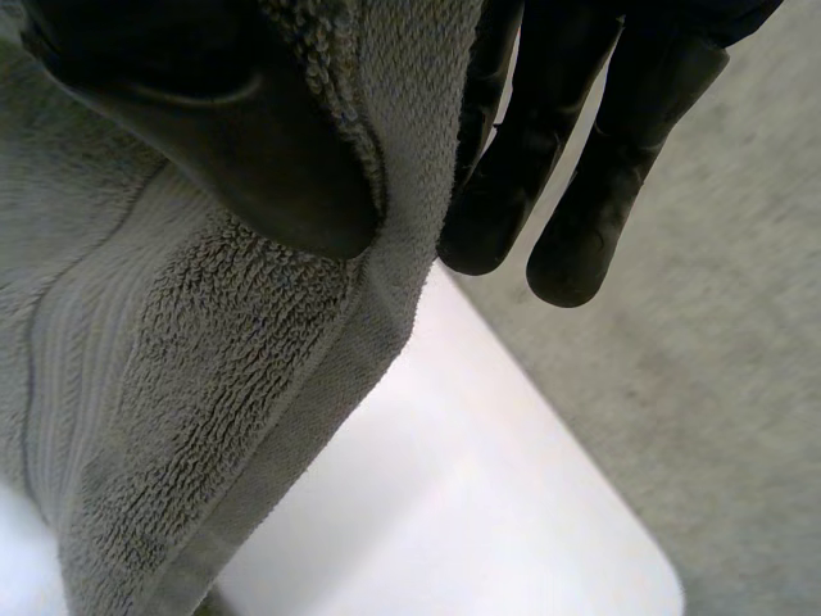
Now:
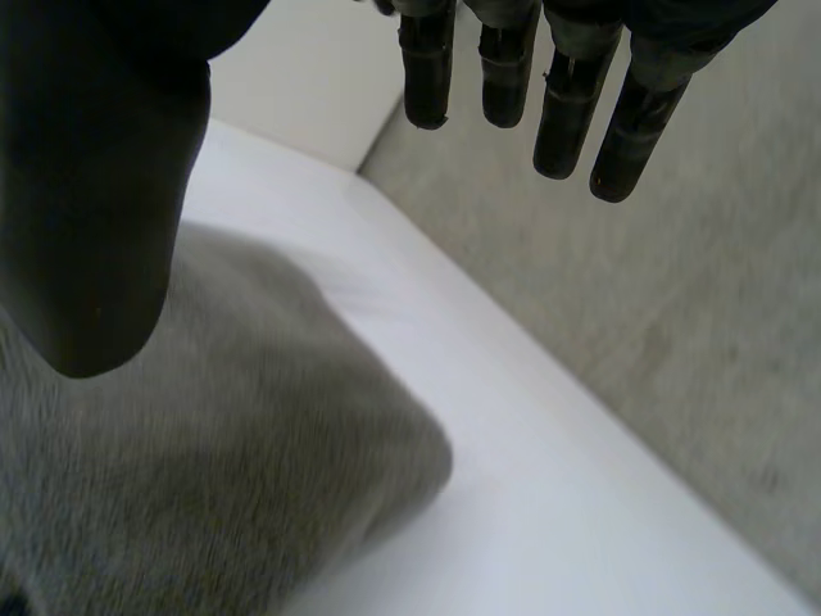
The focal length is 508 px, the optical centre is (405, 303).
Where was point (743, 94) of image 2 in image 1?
out of view
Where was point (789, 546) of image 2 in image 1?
[523, 339]
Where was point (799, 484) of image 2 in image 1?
[535, 297]
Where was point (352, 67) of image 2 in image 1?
out of view
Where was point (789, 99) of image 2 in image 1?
out of view
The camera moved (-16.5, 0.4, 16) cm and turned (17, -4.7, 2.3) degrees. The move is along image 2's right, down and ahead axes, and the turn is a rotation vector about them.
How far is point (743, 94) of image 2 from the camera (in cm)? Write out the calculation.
Same point in image 1: out of view, so can't triangulate
Estimated depth ≈ 58.9 cm
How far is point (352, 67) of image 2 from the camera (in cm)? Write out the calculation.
Same point in image 1: out of view, so can't triangulate
Estimated depth ≈ 82.4 cm
